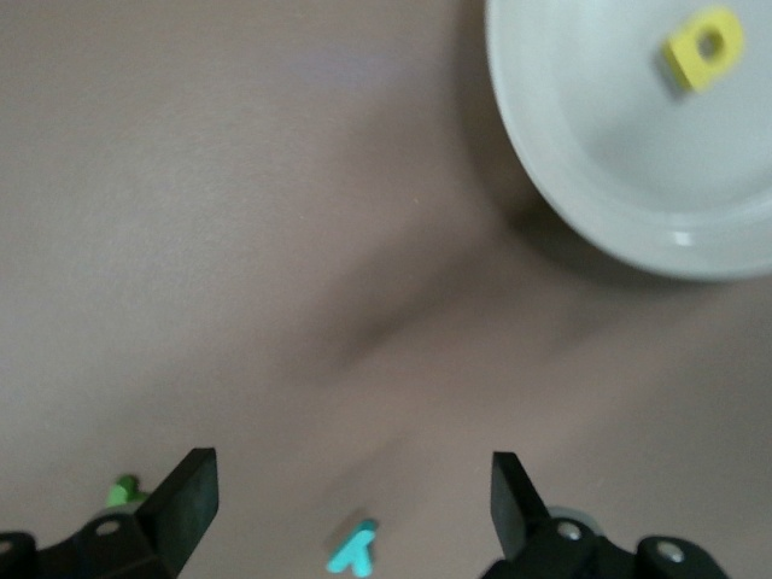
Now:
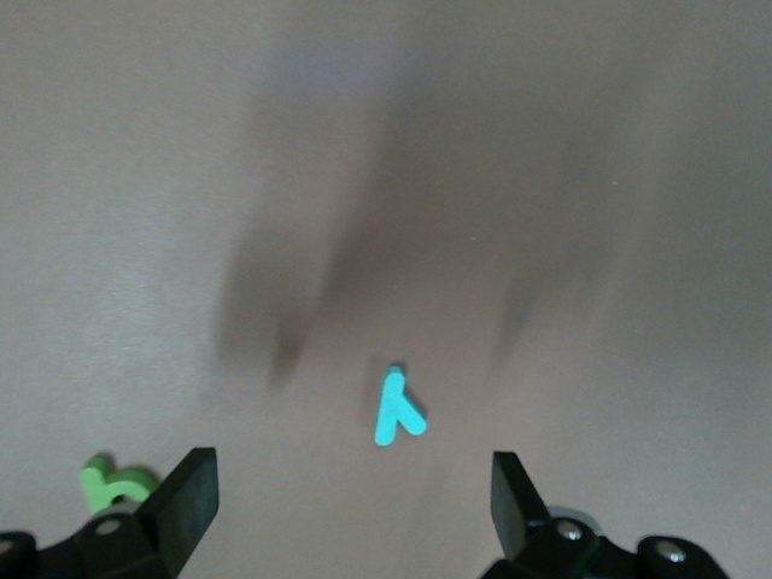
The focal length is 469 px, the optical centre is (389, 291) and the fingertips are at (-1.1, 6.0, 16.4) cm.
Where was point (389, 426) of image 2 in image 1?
[342, 562]
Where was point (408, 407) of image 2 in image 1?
[363, 556]
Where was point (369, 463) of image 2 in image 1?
[316, 574]
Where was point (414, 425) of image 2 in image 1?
[362, 569]
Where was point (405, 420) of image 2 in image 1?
[358, 563]
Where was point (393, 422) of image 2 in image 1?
[347, 561]
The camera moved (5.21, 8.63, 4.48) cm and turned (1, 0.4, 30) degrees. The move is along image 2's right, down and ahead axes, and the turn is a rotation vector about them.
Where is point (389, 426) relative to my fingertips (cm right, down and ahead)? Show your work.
Same point in image 1: (342, 562)
Lens distortion: small
With the camera's turn undone = (342, 562) rotated by (-1, -0.4, -30) degrees = (484, 560)
Disparity in y = 560 − 426 = 134 px
Pixels from centre = 560 − 291 = 269 px
Depth = (focal length × move down − pixels from centre × move ahead) ÷ disparity = (469 × 8.63 − 269 × 4.48) ÷ 134 = (4047.47 − 1205.12) ÷ 134 = 2842.35 ÷ 134 = 21.2 cm
Right of the camera = (x − centre x) × depth ÷ focal length = (389 − 389) × 21.2 ÷ 469 = 0.0 cm
Down from the camera = (y − centre y) × depth ÷ focal length = (426 − 291) × 21.2 ÷ 469 = 6.1 cm
From the fingertips = (right, down, depth) − fingertips = (0.0, 6.1, 21.2) − (-1.1, 6.0, 16.4) = (1.1, 0.1, 4.8) cm
If I closed now, would that point be between the fingertips? no
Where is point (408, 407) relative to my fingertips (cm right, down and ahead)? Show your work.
Same point in image 1: (363, 556)
Lens distortion: small
With the camera's turn undone = (363, 556) rotated by (-1, -0.4, -30) degrees = (499, 544)
Disparity in y = 544 − 407 = 137 px
Pixels from centre = 544 − 291 = 253 px
Depth = (focal length × move down − pixels from centre × move ahead) ÷ disparity = (469 × 8.63 − 253 × 4.48) ÷ 137 = (4047.47 − 1133.44) ÷ 137 = 2914.03 ÷ 137 = 21.3 cm
Right of the camera = (x − centre x) × depth ÷ focal length = (408 − 389) × 21.3 ÷ 469 = 0.9 cm
Down from the camera = (y − centre y) × depth ÷ focal length = (407 − 291) × 21.3 ÷ 469 = 5.3 cm
From the fingertips = (right, down, depth) − fingertips = (0.9, 5.3, 21.3) − (-1.1, 6.0, 16.4) = (2.0, -0.7, 4.9) cm
If I closed now, would that point be between the fingertips? no
